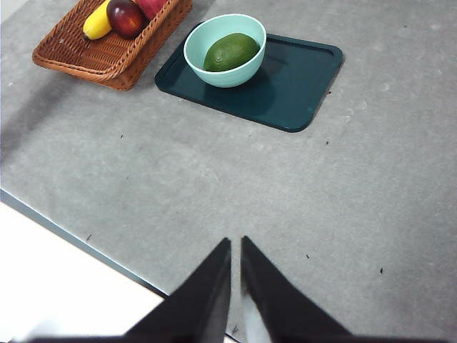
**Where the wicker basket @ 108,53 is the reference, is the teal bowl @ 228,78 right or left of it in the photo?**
Right

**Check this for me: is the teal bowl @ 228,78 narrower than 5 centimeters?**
No

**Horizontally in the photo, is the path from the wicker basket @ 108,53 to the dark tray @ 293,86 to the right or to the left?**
Right

